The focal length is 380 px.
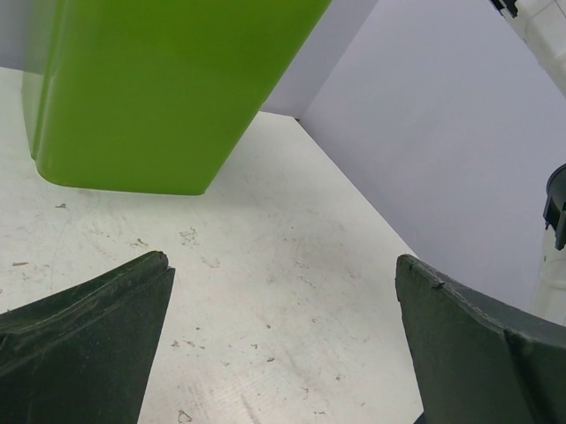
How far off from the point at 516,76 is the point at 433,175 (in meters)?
0.247

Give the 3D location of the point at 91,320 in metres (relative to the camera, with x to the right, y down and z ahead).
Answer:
(-0.046, 0.026, 0.092)

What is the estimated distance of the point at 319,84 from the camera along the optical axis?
1.016 m

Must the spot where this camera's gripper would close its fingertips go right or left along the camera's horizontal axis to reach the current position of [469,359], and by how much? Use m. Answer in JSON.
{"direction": "right", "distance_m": 0.043}

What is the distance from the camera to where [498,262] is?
0.772 m

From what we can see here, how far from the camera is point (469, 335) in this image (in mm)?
84

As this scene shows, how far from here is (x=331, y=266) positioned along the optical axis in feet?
2.088

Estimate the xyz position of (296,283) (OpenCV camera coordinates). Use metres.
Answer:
(0.021, 0.105, 0.561)

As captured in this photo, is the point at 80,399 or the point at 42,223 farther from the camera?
the point at 42,223

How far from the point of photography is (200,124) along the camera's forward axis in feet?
1.568

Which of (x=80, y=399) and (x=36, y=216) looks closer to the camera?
(x=80, y=399)

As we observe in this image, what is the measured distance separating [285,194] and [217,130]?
25.2cm

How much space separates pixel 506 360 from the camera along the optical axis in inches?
2.69

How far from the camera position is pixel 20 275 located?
1.194 feet

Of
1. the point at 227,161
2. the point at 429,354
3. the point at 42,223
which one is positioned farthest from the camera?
the point at 227,161

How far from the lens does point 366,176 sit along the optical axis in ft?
3.150

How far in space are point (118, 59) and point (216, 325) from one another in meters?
0.296

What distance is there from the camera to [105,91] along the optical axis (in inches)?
15.49

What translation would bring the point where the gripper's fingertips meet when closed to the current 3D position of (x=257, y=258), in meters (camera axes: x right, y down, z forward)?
(-0.035, 0.049, 0.407)

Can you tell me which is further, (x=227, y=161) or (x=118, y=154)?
(x=227, y=161)

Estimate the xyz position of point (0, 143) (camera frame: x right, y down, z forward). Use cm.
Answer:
(-33.6, -8.1, 46.1)

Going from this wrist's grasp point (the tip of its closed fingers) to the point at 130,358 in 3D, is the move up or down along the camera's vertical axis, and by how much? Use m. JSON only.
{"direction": "down", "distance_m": 0.024}

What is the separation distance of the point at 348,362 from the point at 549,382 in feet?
1.578

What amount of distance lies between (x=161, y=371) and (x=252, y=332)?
12.0 cm

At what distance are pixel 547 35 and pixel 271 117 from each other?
69.1 centimetres

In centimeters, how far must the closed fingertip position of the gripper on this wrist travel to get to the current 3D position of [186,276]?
34.1

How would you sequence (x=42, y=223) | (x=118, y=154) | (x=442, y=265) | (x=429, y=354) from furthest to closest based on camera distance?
(x=442, y=265), (x=118, y=154), (x=42, y=223), (x=429, y=354)
